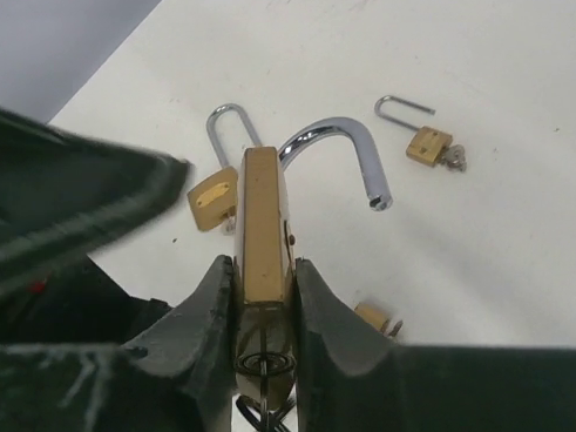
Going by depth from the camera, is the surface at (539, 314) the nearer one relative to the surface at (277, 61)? yes
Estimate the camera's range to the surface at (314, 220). 41.0 centimeters
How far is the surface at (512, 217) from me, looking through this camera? 34.6 centimeters
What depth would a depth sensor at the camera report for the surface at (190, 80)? 53.8 centimeters
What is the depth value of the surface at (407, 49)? 43.2 centimeters
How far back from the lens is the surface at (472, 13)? 41.8 centimeters
